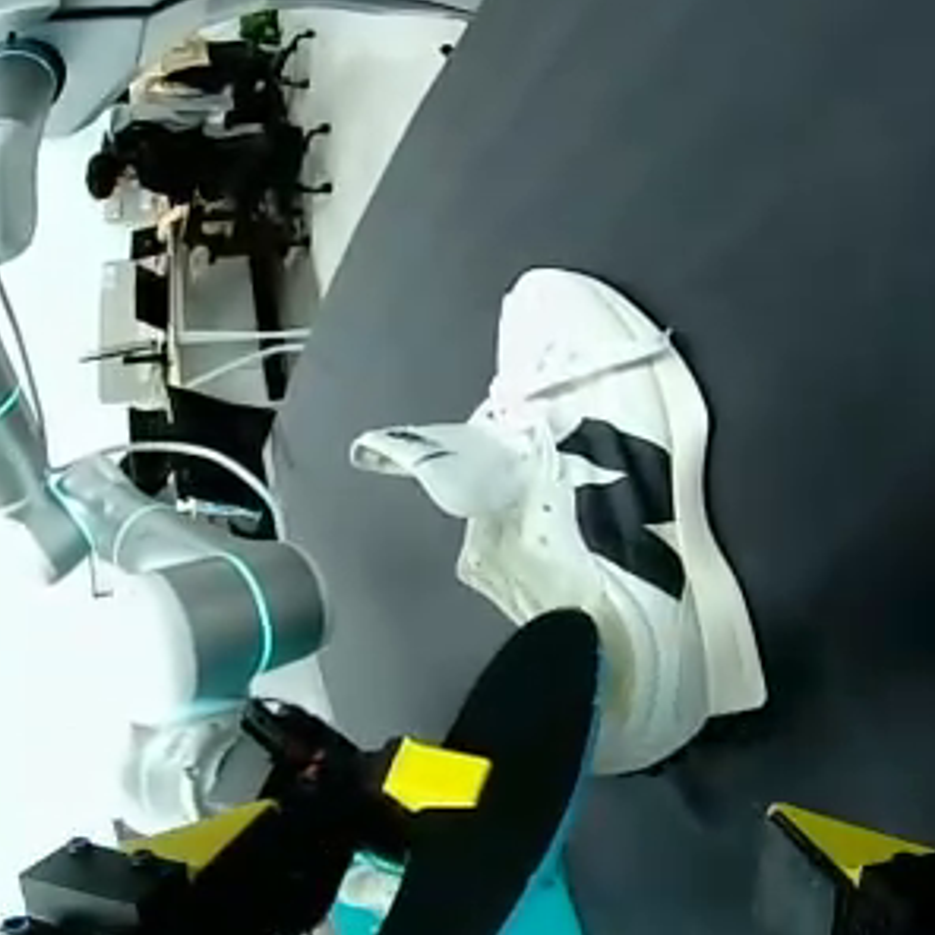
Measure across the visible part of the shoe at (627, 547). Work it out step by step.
Physical size ≈ 21.7 cm
Edges: (496, 380), (752, 706)
Apparent size = √((752 - 496)² + (706 - 380)²) = 415 px
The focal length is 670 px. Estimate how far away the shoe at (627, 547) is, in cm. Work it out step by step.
Distance = focal length · physical size / apparent size = 670 · 21.7 / 415 = 35.0 cm
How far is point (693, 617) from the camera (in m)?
0.312
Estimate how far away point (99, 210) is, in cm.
314.2
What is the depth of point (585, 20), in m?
0.345
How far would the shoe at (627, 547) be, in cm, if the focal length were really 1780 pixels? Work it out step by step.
Distance = focal length · physical size / apparent size = 1780 · 21.7 / 415 = 93.1 cm
